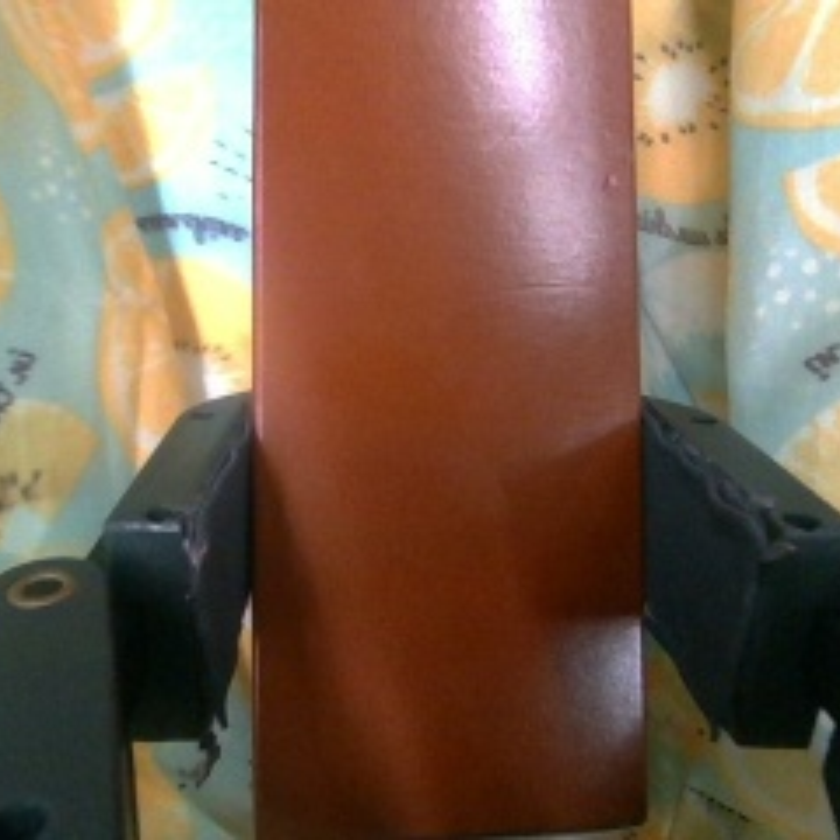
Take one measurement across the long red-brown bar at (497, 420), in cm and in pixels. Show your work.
Real span ≈ 4.3 cm
Opposite edges: (260, 420), (638, 420)
Span in the image = 638 − 260 = 378 px
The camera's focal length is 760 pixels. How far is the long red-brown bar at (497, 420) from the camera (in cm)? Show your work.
Depth = focal length × real span ÷ span in the image = 760 × 4.3 ÷ 378 = 8.6 cm
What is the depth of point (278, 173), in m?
0.086
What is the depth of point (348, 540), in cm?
8.3
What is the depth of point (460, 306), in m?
0.086
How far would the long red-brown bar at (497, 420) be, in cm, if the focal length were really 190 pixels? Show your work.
Depth = focal length × real span ÷ span in the image = 190 × 4.3 ÷ 378 = 2.2 cm
